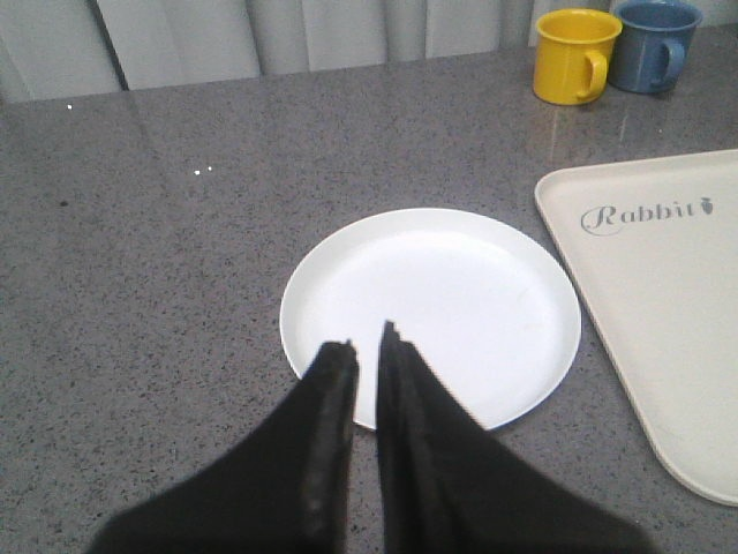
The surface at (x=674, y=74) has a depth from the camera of 53.3 centimeters.
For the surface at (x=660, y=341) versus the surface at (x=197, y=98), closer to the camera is the surface at (x=660, y=341).
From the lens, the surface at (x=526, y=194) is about 46.1 centimeters away.
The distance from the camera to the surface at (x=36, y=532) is 29.3 centimeters.
